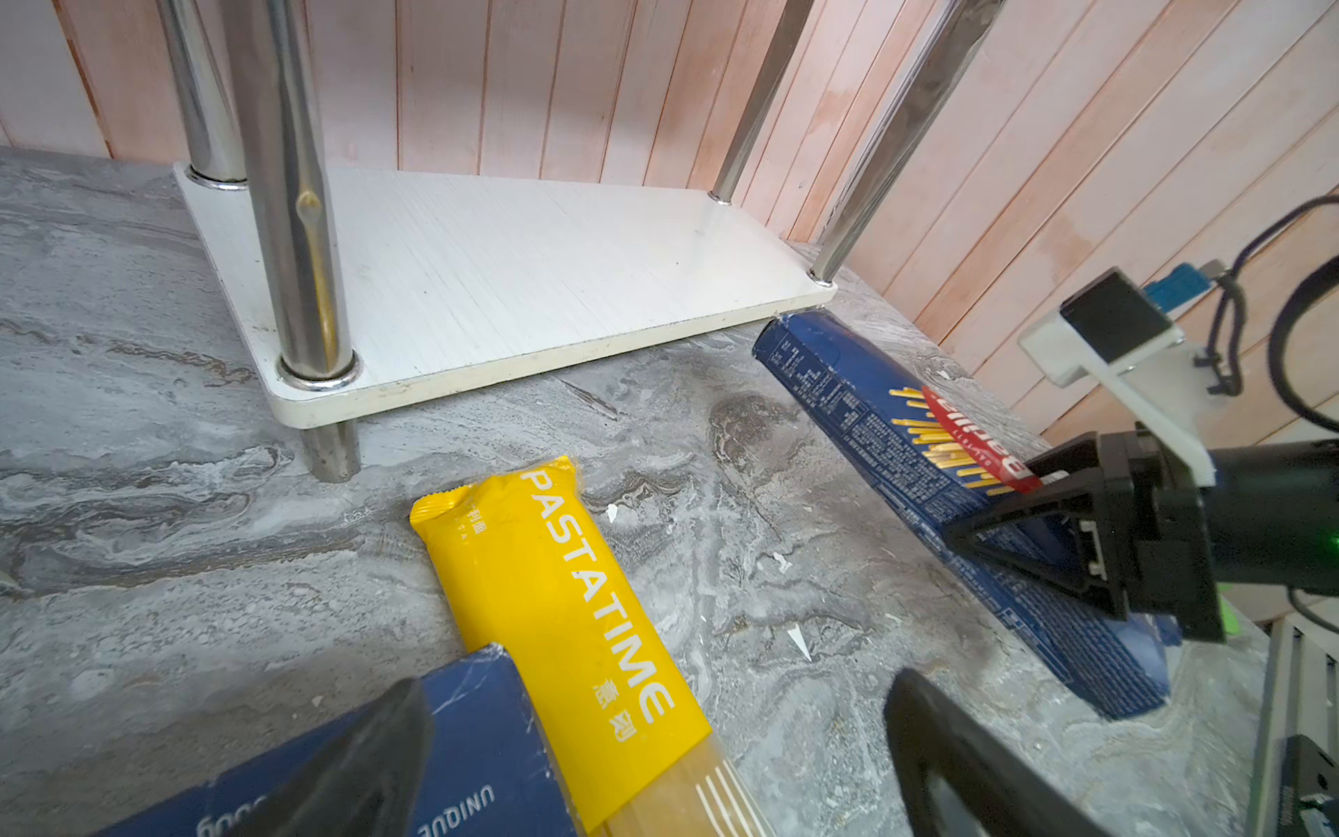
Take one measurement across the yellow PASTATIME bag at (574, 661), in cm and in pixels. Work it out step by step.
True size ≈ 14.5 cm
Edge pixels: (481, 482), (641, 789)
Size in pixels = sqrt((641 - 481)^2 + (789 - 482)^2) = 346 px
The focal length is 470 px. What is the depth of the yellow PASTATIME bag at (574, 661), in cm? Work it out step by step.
Depth = focal length * true size / size in pixels = 470 * 14.5 / 346 = 19.7 cm
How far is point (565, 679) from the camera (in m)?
0.190
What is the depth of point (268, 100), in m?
0.135
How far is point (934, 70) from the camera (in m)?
0.382
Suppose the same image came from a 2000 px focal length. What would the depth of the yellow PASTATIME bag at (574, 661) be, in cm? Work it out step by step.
Depth = focal length * true size / size in pixels = 2000 * 14.5 / 346 = 83.8 cm
